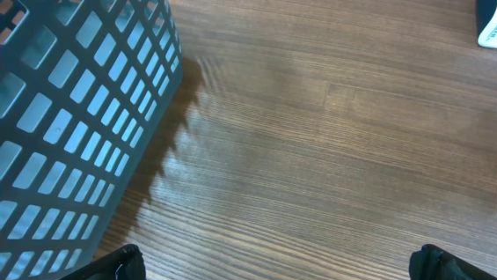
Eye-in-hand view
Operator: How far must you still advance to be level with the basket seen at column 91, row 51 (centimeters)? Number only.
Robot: 16.2
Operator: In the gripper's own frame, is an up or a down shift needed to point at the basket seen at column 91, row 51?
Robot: up
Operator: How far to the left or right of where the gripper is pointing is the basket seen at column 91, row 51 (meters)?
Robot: 0.148 left
